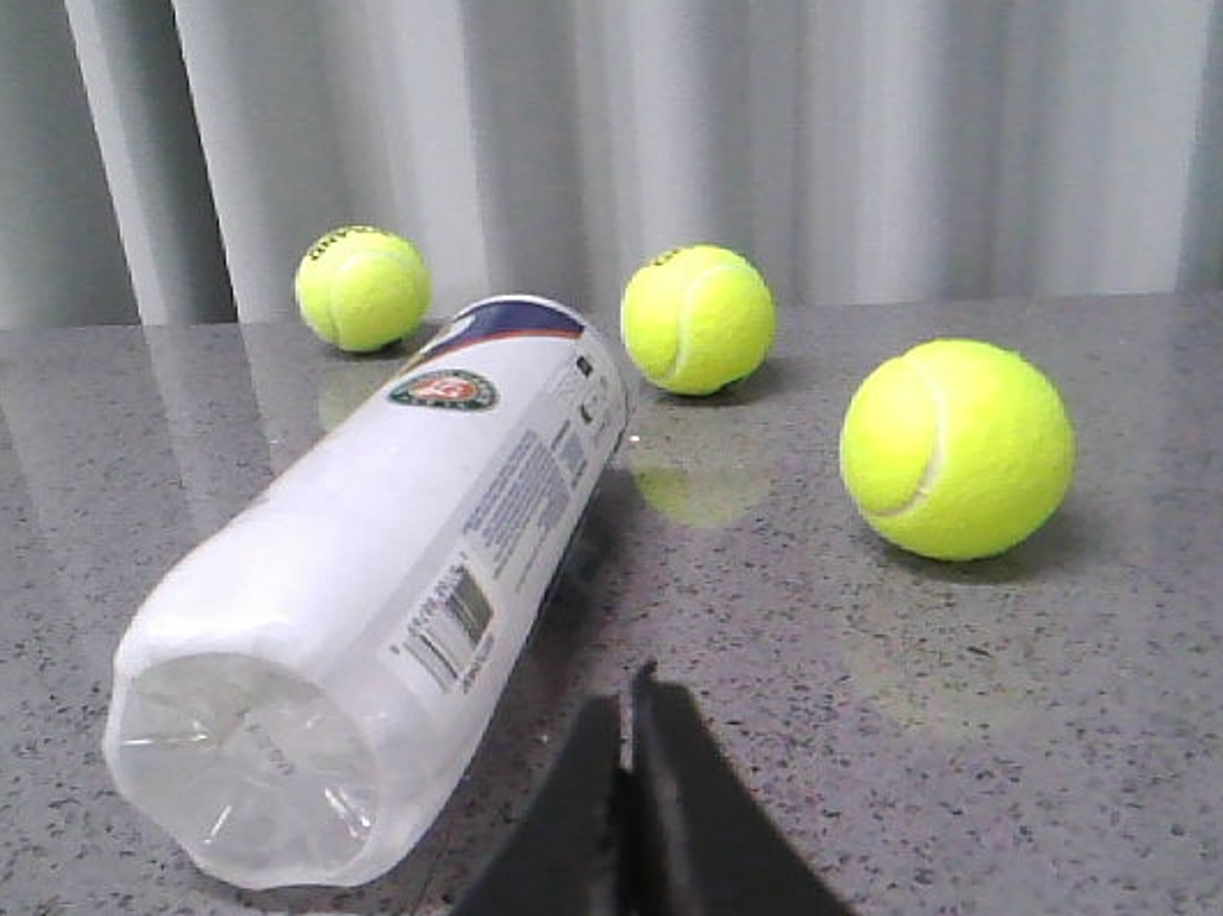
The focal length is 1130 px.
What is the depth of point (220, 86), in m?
0.651
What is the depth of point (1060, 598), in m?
0.320
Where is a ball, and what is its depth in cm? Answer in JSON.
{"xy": [956, 451], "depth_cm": 31.7}
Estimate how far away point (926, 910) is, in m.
0.215
